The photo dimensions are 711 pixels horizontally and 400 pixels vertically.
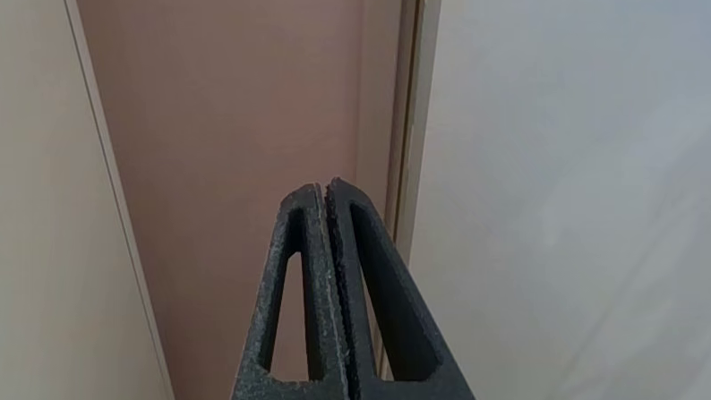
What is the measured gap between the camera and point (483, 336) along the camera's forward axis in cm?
71.6

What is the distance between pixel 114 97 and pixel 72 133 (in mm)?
174

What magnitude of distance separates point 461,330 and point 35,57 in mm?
538

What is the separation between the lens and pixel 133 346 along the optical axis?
553 mm

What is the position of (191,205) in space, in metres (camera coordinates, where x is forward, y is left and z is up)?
(0.662, 0.192, -0.006)

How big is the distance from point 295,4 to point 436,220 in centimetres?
25.1

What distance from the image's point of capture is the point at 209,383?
32.54 inches

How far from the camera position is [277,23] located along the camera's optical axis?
0.557 m

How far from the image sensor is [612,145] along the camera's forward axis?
1.908ft

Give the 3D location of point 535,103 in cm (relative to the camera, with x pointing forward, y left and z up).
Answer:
(54.7, -15.6, 8.4)

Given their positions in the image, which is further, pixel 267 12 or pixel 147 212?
pixel 147 212

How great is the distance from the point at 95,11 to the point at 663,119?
0.536 meters

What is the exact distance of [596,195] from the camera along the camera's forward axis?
61.3 cm

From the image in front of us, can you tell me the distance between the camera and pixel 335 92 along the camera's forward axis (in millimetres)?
597

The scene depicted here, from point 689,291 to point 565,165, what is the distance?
10.07 inches

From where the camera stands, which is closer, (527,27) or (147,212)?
(527,27)

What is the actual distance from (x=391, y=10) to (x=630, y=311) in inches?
17.71

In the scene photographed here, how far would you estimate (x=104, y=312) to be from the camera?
47.3 cm

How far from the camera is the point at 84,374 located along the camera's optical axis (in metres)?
0.414

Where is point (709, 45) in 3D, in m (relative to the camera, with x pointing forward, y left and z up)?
(0.538, -0.291, 0.128)
